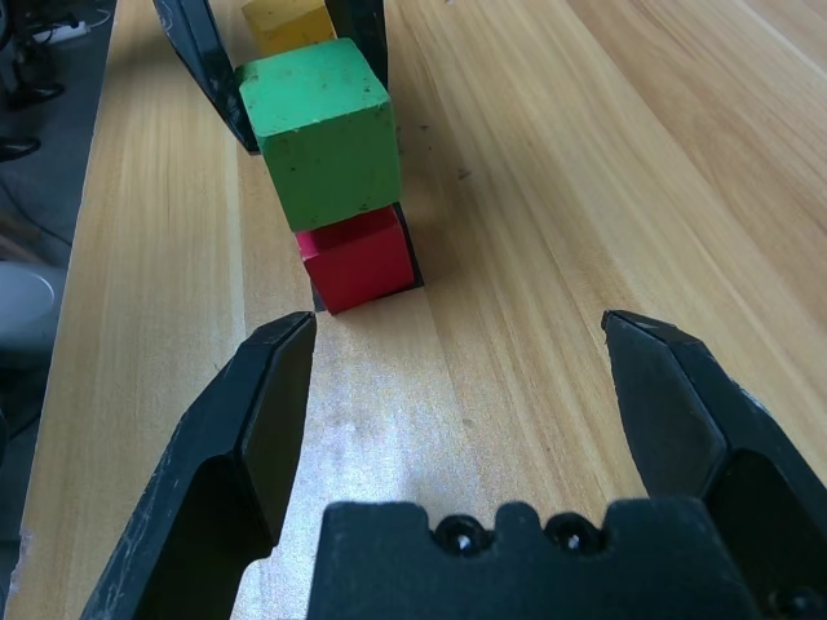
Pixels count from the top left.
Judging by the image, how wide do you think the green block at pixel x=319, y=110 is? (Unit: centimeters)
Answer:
around 4.0 centimetres
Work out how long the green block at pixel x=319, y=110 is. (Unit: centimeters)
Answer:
around 5.7 centimetres
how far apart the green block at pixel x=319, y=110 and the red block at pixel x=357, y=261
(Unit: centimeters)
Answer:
around 6.7 centimetres
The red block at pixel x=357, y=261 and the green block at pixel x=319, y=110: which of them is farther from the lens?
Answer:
the red block
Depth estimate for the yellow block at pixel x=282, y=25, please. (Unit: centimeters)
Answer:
around 28.3 centimetres
